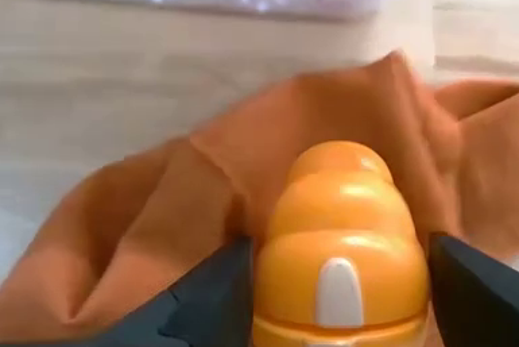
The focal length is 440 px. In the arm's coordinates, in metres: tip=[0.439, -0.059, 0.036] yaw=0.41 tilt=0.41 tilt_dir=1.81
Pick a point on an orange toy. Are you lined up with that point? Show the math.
Orange toy: at (343, 270)
Where the gripper would land: (348, 251)
Error right in the picture ≈ -0.005 m
Error up in the picture ≈ -0.001 m
Picture right, in the arm's axes = (cos(yaw), sin(yaw)) = (cos(0.41), sin(0.41)) = (0.917, 0.399)
Picture up, in the arm's axes = (-sin(yaw), cos(yaw)) = (-0.399, 0.917)
Move = error right · picture right + error up · picture up = -0.005 · (0.917, 0.399) + (-0.001) · (-0.399, 0.917) = (-0.004, -0.003) m
Target = tip + move = (0.439, -0.059) + (-0.004, -0.003) = (0.435, -0.062) m
Length of the move = √((-0.004)² + (-0.003)²) = 0.005 m
Lined up (within 0.02 m)? 0.005 < 0.02, so yes
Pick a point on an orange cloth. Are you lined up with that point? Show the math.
Orange cloth: at (487, 168)
Where the gripper would land: (348, 251)
Error right in the picture ≈ 0.053 m
Error up in the picture ≈ 0.023 m
Picture right, in the arm's axes = (cos(yaw), sin(yaw)) = (cos(0.41), sin(0.41)) = (0.917, 0.399)
Picture up, in the arm's axes = (-sin(yaw), cos(yaw)) = (-0.399, 0.917)
Move = error right · picture right + error up · picture up = 0.053 · (0.917, 0.399) + 0.023 · (-0.399, 0.917) = (0.039, 0.042) m
Target = tip + move = (0.439, -0.059) + (0.039, 0.042) = (0.478, -0.017) m
Length of the move = √(0.039² + 0.042²) = 0.057 m
Lined up (within 0.02 m)? 0.057 ≥ 0.02, so no
